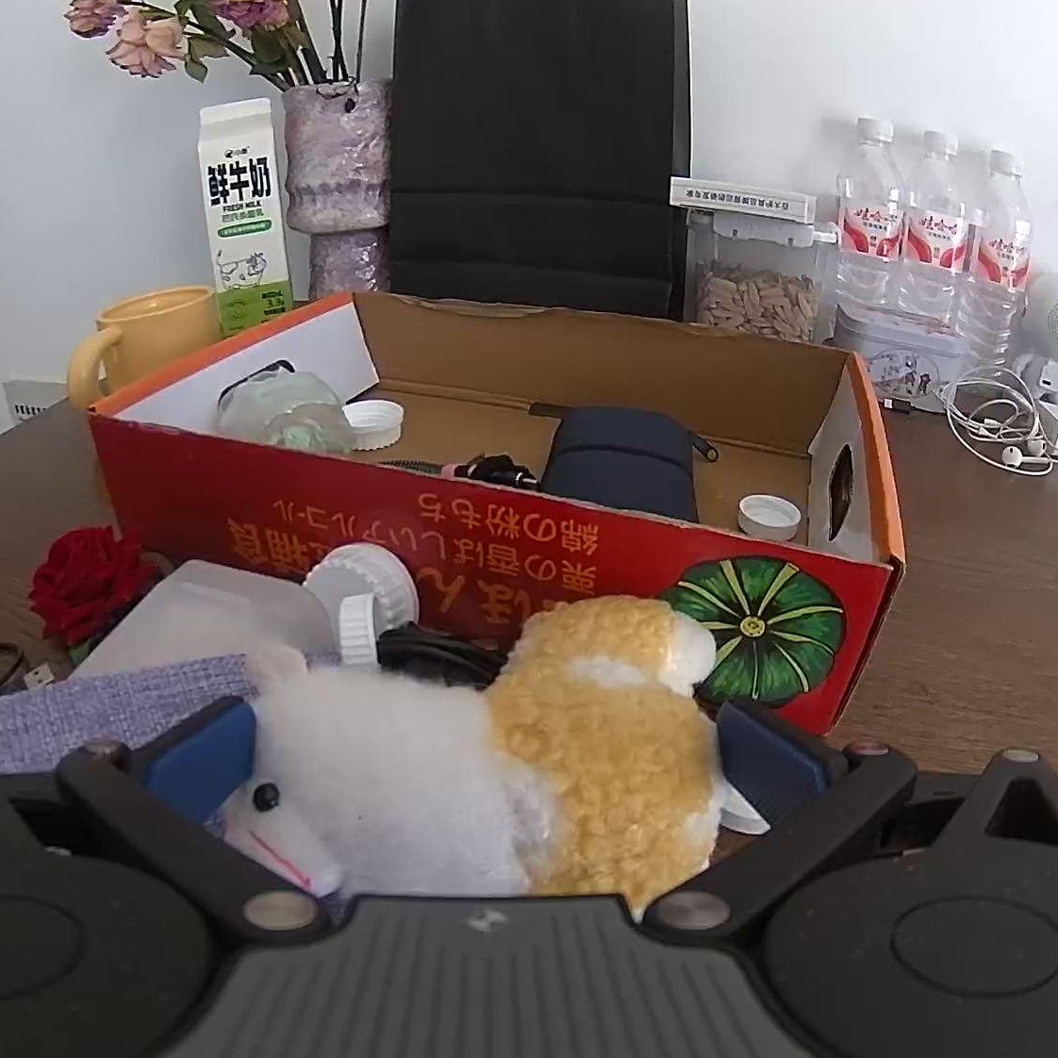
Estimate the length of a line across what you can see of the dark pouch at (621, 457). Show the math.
Real span: about 6.9 cm
Endpoints: (551, 443), (693, 472)
Apparent span = sqrt((693 - 551)^2 + (472 - 443)^2) = 145 px
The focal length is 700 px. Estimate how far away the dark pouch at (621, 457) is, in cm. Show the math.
Depth = focal length * real span / apparent span = 700 * 6.9 / 145 = 33.3 cm
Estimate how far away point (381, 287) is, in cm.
64.7
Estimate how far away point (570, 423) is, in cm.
35.7
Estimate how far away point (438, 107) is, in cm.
51.8
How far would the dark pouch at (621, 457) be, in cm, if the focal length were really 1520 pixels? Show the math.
Depth = focal length * real span / apparent span = 1520 * 6.9 / 145 = 72.3 cm
